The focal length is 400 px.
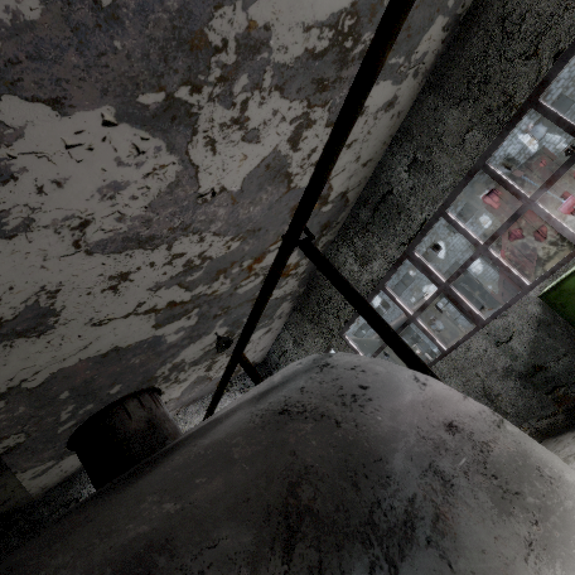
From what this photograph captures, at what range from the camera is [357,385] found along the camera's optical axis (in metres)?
2.52

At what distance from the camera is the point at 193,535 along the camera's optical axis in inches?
68.1

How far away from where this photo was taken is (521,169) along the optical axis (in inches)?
600

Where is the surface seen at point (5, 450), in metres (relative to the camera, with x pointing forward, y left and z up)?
(8.32, 5.93, -3.43)

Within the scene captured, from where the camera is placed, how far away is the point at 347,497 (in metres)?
1.83

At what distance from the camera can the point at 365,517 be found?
1748 mm

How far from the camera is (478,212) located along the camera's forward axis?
105ft

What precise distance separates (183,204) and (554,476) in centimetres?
549

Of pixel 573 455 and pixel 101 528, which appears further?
pixel 573 455

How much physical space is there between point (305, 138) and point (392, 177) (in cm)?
333

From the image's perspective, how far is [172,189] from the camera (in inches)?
225

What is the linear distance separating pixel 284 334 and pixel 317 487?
13415 mm

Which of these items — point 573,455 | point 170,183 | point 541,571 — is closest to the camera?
point 541,571

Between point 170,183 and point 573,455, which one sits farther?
point 573,455

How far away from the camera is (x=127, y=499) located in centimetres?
206

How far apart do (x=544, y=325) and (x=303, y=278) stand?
20.9 feet

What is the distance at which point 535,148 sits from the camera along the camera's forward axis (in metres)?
27.8

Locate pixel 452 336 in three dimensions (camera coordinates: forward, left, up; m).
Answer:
(43.08, -17.32, -5.12)

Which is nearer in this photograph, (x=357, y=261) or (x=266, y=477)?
(x=266, y=477)

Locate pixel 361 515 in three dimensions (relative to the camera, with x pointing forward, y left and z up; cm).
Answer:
(176, -32, -99)

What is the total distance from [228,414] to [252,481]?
0.80 meters

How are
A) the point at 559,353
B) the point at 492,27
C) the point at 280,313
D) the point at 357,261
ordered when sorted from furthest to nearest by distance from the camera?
the point at 280,313, the point at 357,261, the point at 559,353, the point at 492,27

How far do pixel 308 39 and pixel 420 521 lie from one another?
5526mm
